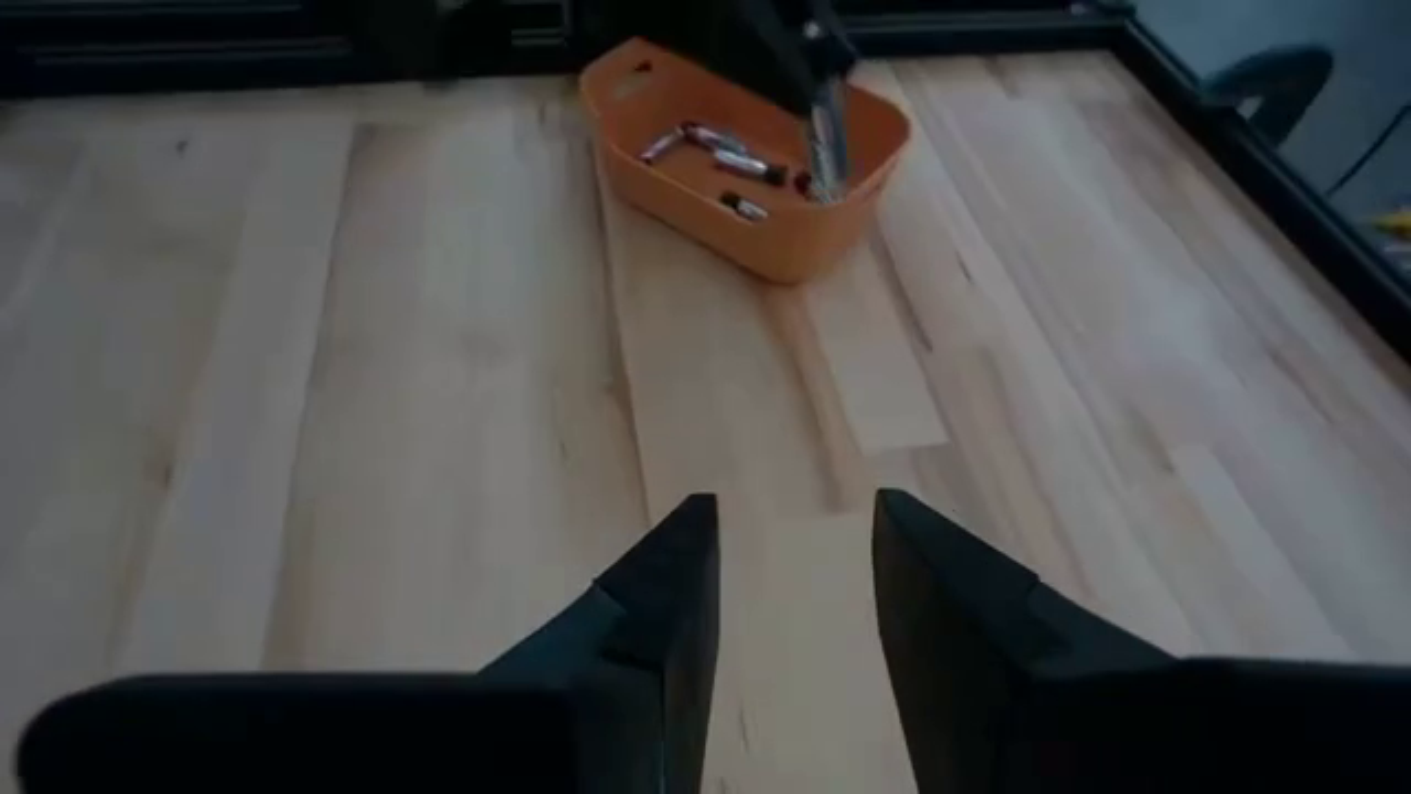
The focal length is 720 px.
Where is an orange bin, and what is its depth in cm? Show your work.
Location: (649, 91)
Endpoints: (583, 77), (872, 210)
Apparent span = √((872 - 583)² + (210 - 77)²) = 318 px
True span ≈ 16.4 cm
Depth = focal length · true span / apparent span = 720 · 16.4 / 318 = 37.1 cm
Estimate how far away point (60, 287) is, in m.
0.334
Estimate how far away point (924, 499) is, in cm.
29.8
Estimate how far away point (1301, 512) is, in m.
0.305
